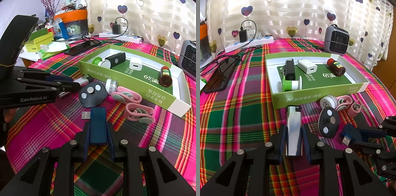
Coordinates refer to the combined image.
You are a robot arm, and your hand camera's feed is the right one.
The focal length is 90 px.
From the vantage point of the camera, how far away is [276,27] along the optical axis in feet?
1.348

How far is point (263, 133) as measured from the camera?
116 millimetres

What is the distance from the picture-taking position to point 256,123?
0.125m

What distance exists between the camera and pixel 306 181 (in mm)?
80

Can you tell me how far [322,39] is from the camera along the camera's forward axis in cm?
54.1

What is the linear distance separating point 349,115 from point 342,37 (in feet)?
1.092

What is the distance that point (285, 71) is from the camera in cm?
18.4

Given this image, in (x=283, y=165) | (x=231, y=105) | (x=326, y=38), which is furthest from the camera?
(x=326, y=38)

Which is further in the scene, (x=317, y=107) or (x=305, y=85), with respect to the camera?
(x=305, y=85)

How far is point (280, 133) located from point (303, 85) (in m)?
0.118

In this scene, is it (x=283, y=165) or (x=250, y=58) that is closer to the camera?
(x=283, y=165)

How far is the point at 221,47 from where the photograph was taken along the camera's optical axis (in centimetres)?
34.8

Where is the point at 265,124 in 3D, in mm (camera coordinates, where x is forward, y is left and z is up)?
(126, 48, -39)

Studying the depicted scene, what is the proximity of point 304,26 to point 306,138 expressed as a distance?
595mm

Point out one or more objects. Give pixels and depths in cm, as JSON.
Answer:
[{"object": "brown bottle", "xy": [336, 67], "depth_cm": 22.2}, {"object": "green box", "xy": [308, 94], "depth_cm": 14.1}, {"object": "green-and-white spool", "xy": [292, 85], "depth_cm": 15.0}, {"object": "white USB charger", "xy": [307, 66], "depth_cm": 20.7}, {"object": "plaid cloth", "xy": [233, 113], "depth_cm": 12.8}, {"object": "black torch", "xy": [290, 69], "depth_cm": 17.6}]

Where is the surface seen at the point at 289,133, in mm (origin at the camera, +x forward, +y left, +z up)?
(112, 11, -45)

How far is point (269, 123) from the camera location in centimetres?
12.8

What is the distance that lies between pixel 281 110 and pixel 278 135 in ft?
0.193
